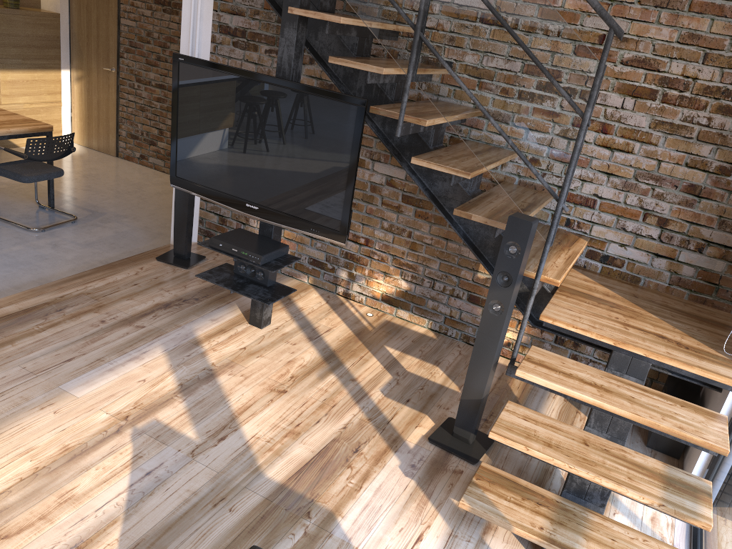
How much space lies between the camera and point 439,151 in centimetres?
331

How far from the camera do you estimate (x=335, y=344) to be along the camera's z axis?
3.90m

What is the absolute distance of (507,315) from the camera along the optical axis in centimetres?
286

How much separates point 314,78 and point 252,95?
98cm

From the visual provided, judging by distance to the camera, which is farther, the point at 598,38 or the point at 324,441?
the point at 598,38

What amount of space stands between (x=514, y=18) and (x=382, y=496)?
2.09 m

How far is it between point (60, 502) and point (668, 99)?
338 centimetres

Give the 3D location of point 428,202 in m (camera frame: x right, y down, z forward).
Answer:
(0.40, -0.52, 4.05)

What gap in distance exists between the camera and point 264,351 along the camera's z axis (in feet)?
12.1

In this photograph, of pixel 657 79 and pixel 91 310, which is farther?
pixel 91 310

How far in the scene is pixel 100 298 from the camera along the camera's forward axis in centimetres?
394

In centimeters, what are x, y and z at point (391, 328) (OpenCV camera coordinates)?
(17, 30, 424)

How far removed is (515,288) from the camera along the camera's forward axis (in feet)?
9.21

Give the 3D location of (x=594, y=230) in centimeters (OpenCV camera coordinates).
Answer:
(131, -31, 364)

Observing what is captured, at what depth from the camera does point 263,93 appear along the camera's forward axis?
3256 mm

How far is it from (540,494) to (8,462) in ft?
7.17

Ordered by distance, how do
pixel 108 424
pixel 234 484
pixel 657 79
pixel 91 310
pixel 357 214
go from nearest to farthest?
pixel 234 484 < pixel 108 424 < pixel 657 79 < pixel 91 310 < pixel 357 214

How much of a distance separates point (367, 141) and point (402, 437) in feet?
6.42

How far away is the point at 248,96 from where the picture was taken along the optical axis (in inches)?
130

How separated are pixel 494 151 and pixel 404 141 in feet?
2.69

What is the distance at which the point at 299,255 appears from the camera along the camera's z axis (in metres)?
4.63

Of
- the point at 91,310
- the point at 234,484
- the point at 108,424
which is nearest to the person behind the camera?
the point at 234,484

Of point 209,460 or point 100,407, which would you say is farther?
point 100,407
